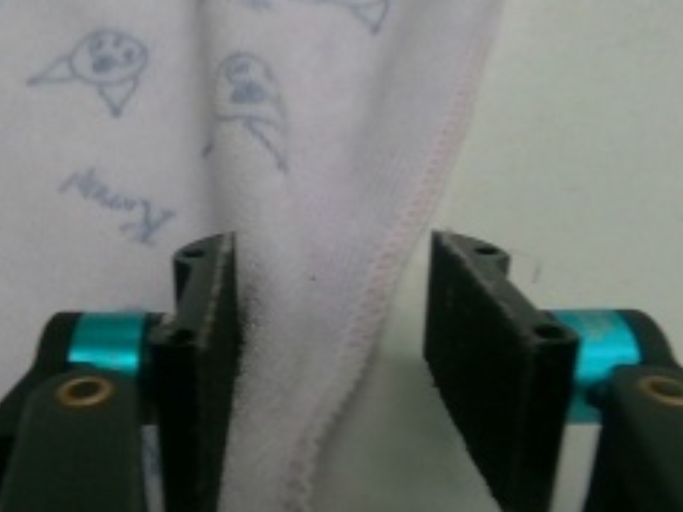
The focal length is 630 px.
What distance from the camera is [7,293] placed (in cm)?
11.0

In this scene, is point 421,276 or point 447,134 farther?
point 447,134

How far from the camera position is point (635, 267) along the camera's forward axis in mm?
124

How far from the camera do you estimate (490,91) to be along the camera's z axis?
5.78 inches

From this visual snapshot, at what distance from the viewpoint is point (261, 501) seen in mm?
84

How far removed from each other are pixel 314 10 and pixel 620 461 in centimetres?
12.7

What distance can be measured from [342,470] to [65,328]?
4.2cm

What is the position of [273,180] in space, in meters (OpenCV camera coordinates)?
(-0.013, -0.014, 0.114)

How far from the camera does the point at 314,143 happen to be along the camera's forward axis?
12.6 centimetres

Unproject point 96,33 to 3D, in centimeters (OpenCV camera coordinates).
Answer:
(-6.4, -5.9, 16.0)

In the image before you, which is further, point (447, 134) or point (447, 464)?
point (447, 134)

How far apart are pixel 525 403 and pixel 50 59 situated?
144 mm

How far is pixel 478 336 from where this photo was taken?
0.264ft

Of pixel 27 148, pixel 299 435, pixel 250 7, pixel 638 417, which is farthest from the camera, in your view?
pixel 250 7

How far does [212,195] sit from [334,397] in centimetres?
5.1

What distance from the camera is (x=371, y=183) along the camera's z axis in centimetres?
11.4

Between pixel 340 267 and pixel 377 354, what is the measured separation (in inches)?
0.60

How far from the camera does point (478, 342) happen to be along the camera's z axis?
0.264 feet

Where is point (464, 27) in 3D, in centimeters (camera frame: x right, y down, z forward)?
(2.8, -5.2, 14.8)

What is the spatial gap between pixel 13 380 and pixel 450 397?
7.1cm

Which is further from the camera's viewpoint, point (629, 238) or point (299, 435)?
point (629, 238)

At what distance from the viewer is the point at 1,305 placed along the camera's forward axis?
0.109 m

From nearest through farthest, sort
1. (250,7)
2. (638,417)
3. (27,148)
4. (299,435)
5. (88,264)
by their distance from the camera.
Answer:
(638,417), (299,435), (88,264), (27,148), (250,7)
